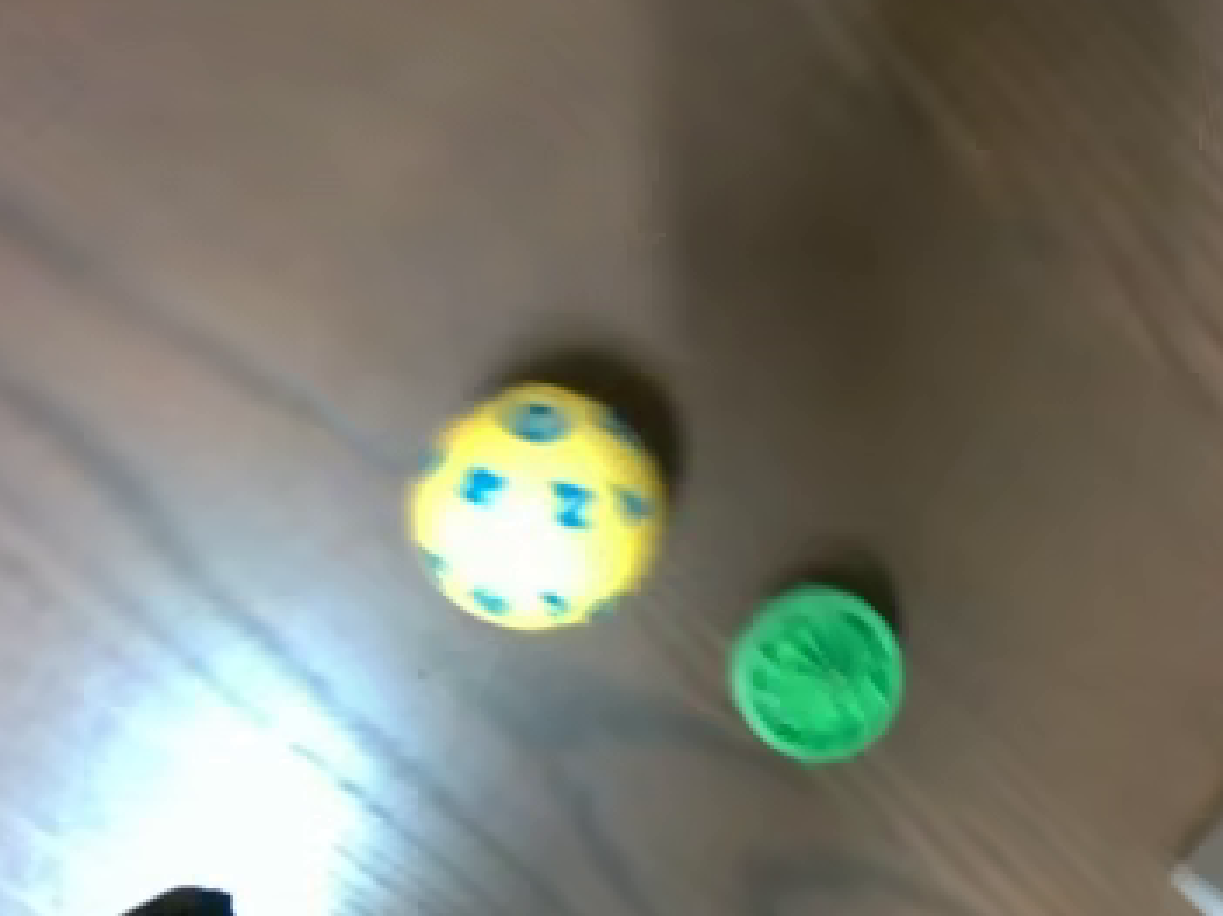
Q: Hooking the green disc and towing it leftward across the picture would take it which way, toward the centre or away from the centre?
A: toward the centre
Q: From the camera's view, which side of the yellow letter ball faces away from the green disc, left or right, so a sideways reach there won't hit the green disc?
A: left
Q: If objects in the photo were listed from top to bottom, which of the green disc or the yellow letter ball would come later?
A: the green disc
